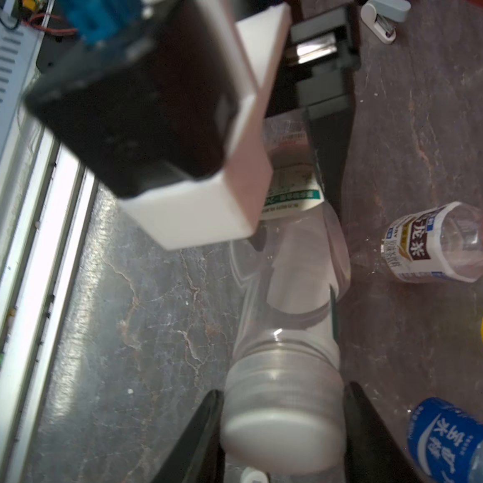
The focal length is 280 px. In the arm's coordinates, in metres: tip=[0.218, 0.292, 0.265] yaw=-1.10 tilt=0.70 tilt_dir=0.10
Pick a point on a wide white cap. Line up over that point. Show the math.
Wide white cap: pixel (280, 436)
Spot straight below the gripper: (283, 403)
Offset right in the image ≈ -0.006 m
Offset up in the image ≈ -0.003 m
Image right, in the arm's axes = (cos(yaw), sin(yaw)) = (cos(-1.10), sin(-1.10)) = (0.454, -0.891)
Image up, in the arm's axes = (-sin(yaw), cos(yaw)) = (0.891, 0.454)
Move = offset right · image right + offset up · image up = -0.006 · (0.454, -0.891) + (-0.003) · (0.891, 0.454) = (-0.005, 0.004) m
New position = tip + move = (0.218, 0.292) + (-0.005, 0.004) = (0.213, 0.296) m
Distance to move = √((-0.005)² + 0.004²) = 0.006 m
Already lined up (within 0.02 m)? 0.006 < 0.02, so yes
